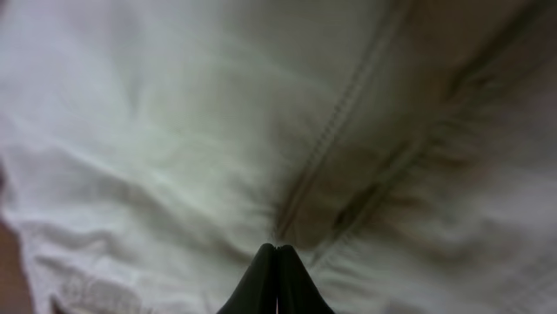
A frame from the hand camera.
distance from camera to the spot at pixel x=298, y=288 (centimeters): 6.3
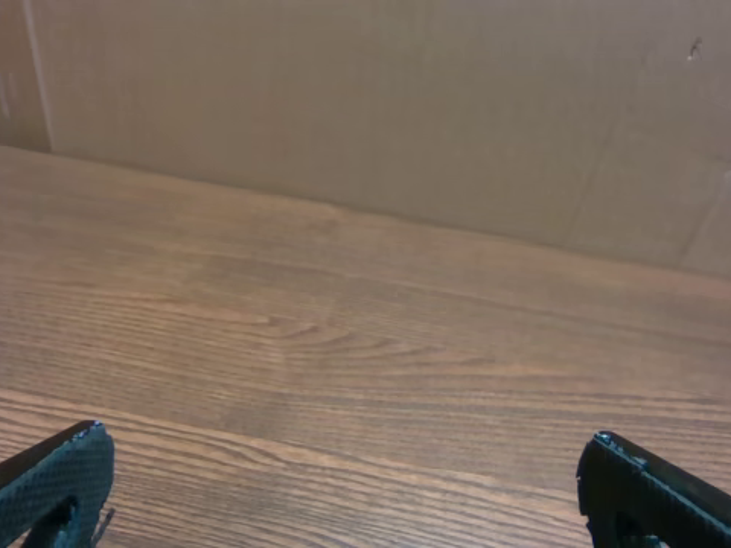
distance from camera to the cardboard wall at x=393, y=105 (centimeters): 56.3
